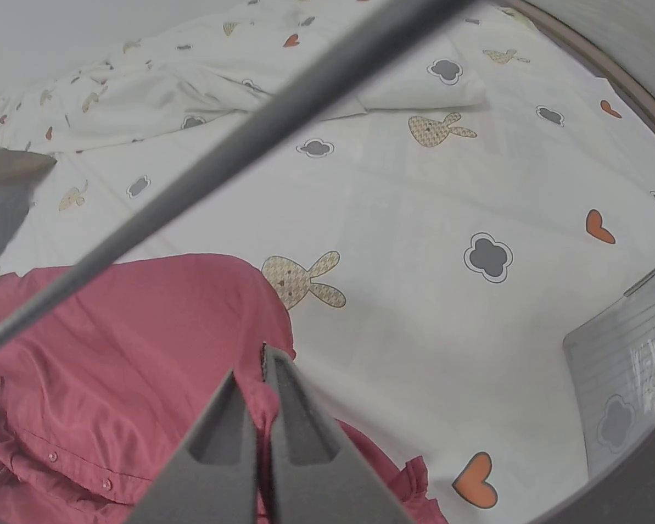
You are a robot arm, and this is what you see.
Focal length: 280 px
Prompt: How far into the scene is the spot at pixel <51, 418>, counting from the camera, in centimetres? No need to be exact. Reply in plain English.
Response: In camera coordinates, the spot at pixel <51, 418> has a depth of 21 cm.

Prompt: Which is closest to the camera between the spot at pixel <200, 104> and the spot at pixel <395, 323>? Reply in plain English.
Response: Comparing the spot at pixel <200, 104> and the spot at pixel <395, 323>, the smaller distance from the camera belongs to the spot at pixel <395, 323>.

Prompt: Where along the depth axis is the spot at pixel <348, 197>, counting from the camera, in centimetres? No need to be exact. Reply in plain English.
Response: From the viewpoint of this photo, the spot at pixel <348, 197> is 30 cm away.

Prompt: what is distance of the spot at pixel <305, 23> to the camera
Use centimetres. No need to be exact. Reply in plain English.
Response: The z-distance from the camera to the spot at pixel <305, 23> is 48 cm.

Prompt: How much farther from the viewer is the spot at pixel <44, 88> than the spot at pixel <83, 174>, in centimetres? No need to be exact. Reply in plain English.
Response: The spot at pixel <44, 88> is more remote from the camera than the spot at pixel <83, 174> by 13 cm.

